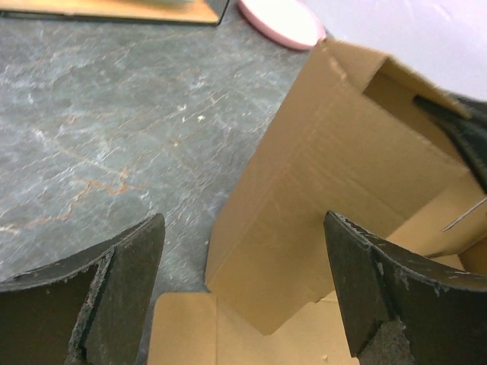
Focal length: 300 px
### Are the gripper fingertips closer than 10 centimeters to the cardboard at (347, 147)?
Yes.

